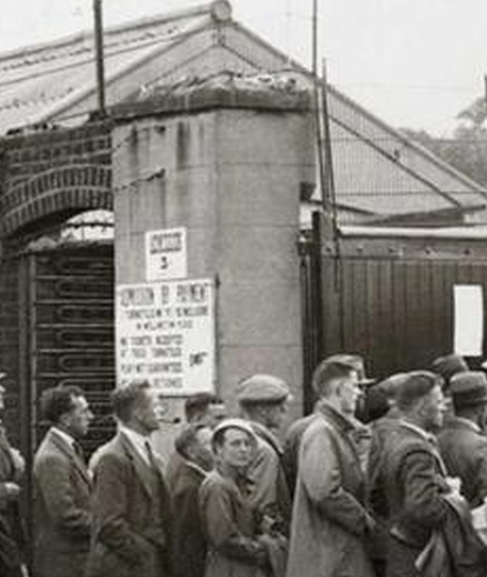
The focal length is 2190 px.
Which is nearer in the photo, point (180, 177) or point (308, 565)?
point (308, 565)

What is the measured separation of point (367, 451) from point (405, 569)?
73cm

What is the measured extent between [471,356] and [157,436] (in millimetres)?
2268

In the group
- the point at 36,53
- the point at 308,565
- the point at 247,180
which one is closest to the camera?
the point at 308,565

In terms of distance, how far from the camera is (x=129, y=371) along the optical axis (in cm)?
1363

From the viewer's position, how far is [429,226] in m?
16.4

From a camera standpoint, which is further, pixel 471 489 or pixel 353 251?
pixel 353 251

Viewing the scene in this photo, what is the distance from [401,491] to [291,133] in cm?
333

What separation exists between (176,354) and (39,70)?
328 inches

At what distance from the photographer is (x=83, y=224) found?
52.5 ft

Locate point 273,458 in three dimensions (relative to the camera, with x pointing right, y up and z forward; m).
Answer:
(0.15, -0.86, 11.17)

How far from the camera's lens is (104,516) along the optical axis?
10.7 m

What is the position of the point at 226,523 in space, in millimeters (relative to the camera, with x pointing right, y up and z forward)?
(-84, -1152, 10790)

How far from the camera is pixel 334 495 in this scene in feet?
35.0

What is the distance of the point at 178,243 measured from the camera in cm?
1323

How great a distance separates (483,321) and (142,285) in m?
2.48

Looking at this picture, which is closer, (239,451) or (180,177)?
(239,451)

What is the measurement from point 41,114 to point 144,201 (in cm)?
557

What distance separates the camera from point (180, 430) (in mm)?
11985

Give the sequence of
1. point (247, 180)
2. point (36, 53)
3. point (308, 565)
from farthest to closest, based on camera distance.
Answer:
point (36, 53) → point (247, 180) → point (308, 565)

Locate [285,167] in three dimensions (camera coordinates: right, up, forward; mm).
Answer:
(255, 733, 13250)

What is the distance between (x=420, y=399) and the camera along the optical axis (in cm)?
1077

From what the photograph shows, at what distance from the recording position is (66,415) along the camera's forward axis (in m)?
11.4
